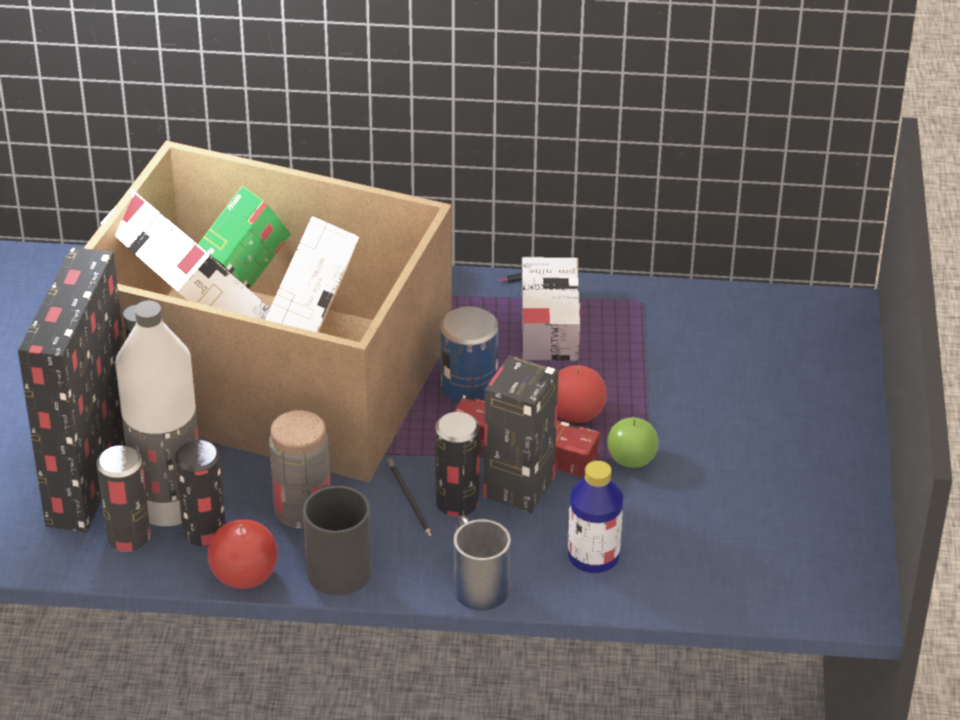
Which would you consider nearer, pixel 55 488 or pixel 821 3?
pixel 55 488

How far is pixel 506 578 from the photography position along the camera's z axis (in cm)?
287.0

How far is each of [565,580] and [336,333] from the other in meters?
0.535

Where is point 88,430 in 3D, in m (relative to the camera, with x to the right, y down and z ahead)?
(-0.470, 0.085, 2.922)

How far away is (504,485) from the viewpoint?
2993mm

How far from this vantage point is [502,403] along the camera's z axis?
2906mm

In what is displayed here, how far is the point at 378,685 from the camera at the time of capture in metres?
3.779

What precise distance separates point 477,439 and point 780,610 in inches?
16.30

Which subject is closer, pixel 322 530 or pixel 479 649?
pixel 322 530

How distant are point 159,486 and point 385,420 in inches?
11.82

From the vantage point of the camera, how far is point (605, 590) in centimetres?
290.7

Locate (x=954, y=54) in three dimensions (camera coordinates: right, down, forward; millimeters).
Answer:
(994, -640, 5095)

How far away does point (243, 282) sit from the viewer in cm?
314.7

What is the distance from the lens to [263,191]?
3191 millimetres

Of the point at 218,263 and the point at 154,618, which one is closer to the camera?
the point at 218,263

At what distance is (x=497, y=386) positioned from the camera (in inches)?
114.48

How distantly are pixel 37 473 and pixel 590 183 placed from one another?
38.17 inches
